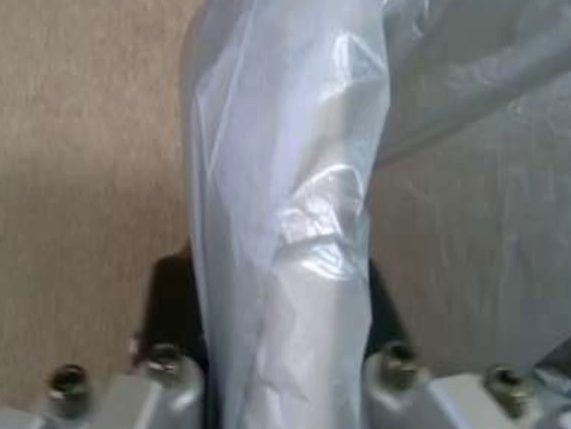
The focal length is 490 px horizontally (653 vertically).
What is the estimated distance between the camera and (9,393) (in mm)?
276

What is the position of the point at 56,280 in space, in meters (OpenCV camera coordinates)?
(-0.152, 0.033, 0.306)

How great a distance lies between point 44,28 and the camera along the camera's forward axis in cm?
34.6

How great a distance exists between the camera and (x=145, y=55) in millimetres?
377

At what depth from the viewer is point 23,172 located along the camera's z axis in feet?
1.027

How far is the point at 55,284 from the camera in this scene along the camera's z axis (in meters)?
0.305

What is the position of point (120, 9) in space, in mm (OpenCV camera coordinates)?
(-131, -122, 378)

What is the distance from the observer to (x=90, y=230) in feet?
1.062

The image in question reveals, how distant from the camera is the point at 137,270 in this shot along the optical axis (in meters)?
0.333

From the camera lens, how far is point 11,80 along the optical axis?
1.067 ft

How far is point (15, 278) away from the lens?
0.294 meters

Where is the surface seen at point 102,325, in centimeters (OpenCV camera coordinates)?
(-12.2, 5.6, 31.2)
